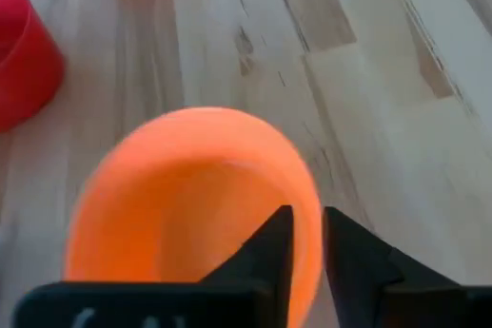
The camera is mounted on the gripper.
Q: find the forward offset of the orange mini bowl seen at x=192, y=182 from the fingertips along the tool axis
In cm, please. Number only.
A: 2.7
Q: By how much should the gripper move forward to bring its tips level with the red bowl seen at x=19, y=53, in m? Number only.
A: 0.112
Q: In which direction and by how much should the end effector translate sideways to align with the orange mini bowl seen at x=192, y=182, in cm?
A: left by 5.0
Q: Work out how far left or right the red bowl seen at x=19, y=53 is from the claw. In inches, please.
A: left by 7.1
